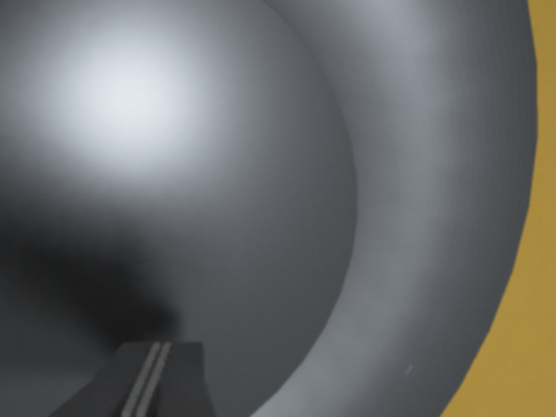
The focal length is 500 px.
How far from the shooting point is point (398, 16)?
0.113 m

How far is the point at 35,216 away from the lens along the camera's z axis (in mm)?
100

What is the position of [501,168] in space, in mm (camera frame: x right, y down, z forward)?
(59, -11, 135)

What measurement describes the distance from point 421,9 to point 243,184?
2.20 inches

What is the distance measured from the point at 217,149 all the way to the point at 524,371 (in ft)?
0.516

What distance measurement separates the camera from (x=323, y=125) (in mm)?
121

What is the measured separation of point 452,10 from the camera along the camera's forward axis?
0.116 m

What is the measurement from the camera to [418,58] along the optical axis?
11.9 centimetres

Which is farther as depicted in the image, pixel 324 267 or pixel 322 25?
pixel 324 267

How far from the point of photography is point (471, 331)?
0.150m

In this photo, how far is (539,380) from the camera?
0.203 meters

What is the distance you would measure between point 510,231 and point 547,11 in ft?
0.206

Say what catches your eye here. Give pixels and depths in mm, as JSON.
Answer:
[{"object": "plate", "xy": [190, 200], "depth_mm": 113}]

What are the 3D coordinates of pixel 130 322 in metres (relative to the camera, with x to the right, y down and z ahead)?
(-0.034, 0.027, 0.116)

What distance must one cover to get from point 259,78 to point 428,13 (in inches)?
1.61

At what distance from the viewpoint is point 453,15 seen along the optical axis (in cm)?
11.6
